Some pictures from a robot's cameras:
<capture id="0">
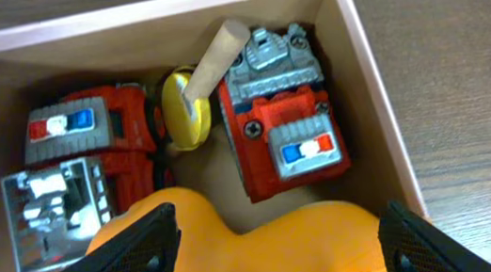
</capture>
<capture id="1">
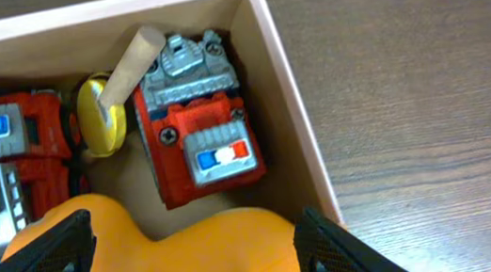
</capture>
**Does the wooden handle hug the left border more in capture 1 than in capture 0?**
yes

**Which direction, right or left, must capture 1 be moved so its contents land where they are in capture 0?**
right

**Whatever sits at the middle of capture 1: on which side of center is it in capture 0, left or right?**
right

